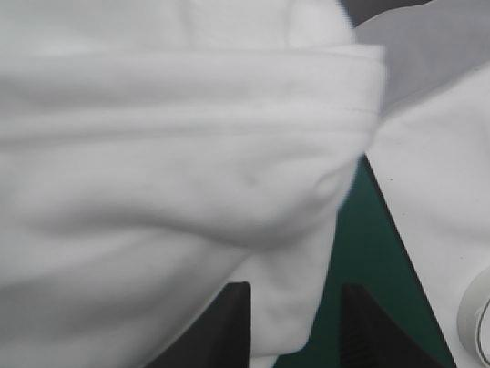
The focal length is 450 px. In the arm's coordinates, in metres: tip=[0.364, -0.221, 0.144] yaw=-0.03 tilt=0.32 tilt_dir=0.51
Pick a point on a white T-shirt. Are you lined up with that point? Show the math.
White T-shirt: at (163, 182)
Where the gripper would land: (248, 240)
Gap right in the picture ≈ -0.034 m
Gap up in the picture ≈ 0.027 m
Picture right, in the arm's axes = (cos(yaw), sin(yaw)) = (cos(-0.03), sin(-0.03)) = (1.000, -0.030)
Picture up, in the arm's axes = (-sin(yaw), cos(yaw)) = (0.030, 1.000)
Move = gap right × picture right + gap up × picture up = -0.034 × (1.000, -0.030) + 0.027 × (0.030, 1.000) = (-0.033, 0.028) m
Target = tip + move = (0.364, -0.221) + (-0.033, 0.028) = (0.331, -0.193) m
Distance to move = √((-0.033)² + 0.028²) = 0.043 m
Lined up (within 0.02 m)? 0.043 ≥ 0.02, so no
